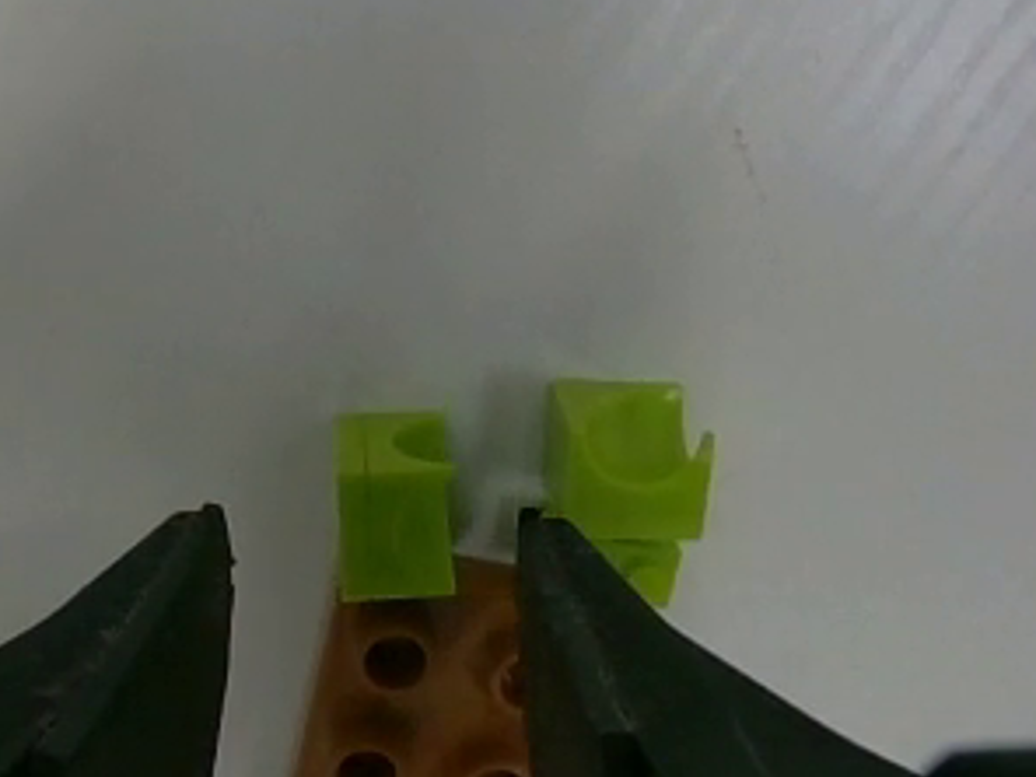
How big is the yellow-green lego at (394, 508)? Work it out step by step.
Actual size ≈ 2.1 cm
Opposite edges: (391, 413), (398, 598)
Size in the image = √((398 - 391)² + (598 - 413)²) = 185 px
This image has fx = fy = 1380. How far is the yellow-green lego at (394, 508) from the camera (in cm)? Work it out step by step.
Distance = focal length × actual size / size in the image = 1380 × 2.1 / 185 = 15.7 cm
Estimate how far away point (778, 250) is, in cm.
15.7
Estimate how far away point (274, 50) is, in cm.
14.5
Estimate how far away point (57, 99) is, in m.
0.14
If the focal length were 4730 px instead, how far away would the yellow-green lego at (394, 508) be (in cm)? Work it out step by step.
Distance = focal length × actual size / size in the image = 4730 × 2.1 / 185 = 53.7 cm
